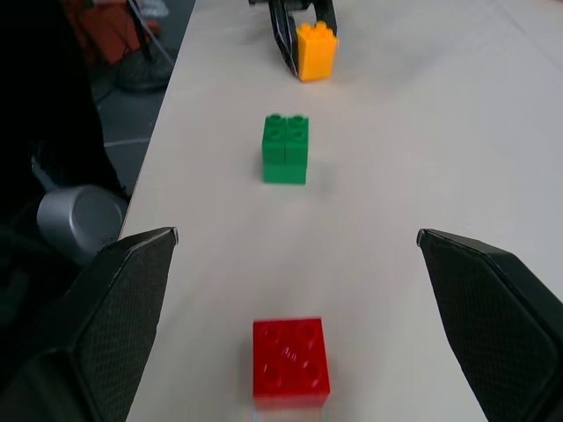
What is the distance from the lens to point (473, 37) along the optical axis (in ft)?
1.301

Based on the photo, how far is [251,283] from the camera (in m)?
0.200

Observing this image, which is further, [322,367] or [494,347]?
[322,367]

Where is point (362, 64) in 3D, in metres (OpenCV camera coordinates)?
(0.087, -0.149, 0.355)

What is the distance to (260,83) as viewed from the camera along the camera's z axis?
33.3cm

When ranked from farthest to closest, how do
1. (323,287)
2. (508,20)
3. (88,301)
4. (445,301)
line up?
(508,20), (323,287), (445,301), (88,301)

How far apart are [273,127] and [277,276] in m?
0.096

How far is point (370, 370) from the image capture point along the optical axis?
6.45 inches

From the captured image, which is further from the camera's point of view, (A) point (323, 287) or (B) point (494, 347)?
(A) point (323, 287)

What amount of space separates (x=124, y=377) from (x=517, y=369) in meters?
0.072

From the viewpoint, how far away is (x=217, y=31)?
0.405m

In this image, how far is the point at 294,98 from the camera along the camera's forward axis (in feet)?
1.043

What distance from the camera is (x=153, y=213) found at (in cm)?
23.3

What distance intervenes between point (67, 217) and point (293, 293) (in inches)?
10.88

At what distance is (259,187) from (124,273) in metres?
0.183

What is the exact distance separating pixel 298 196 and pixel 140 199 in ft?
0.360

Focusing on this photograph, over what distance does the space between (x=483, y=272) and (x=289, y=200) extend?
0.174 m

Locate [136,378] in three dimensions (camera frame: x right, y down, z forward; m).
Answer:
(-0.029, 0.035, 0.072)

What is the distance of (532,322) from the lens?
0.059 meters

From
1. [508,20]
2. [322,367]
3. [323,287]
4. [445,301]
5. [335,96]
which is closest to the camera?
[445,301]

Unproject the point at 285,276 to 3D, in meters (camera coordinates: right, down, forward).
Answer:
(0.005, 0.038, 0.203)

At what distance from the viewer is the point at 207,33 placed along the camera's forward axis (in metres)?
0.402

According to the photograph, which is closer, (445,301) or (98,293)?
(98,293)
